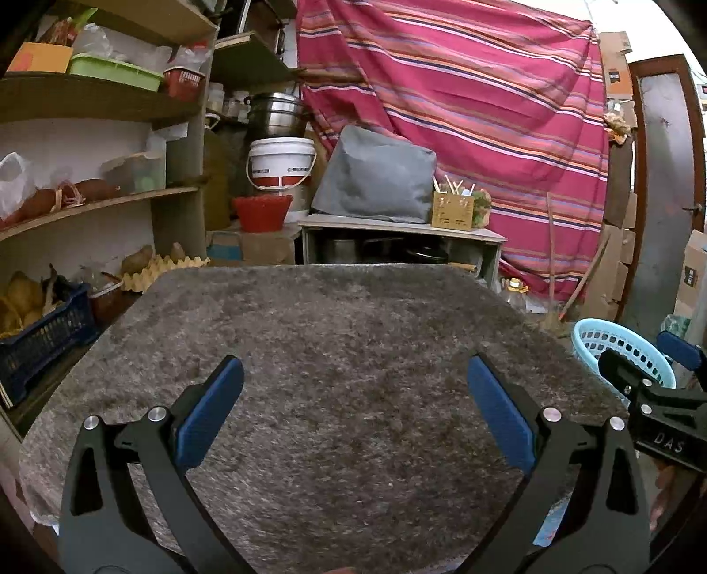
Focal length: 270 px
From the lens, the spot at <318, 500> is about 0.146 meters away.
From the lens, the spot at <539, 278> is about 1.305 meters away.
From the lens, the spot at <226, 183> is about 0.995 meters away.
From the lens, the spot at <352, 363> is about 0.305 meters away.
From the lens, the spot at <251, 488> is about 0.148 meters away.
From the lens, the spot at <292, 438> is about 0.200 meters away.
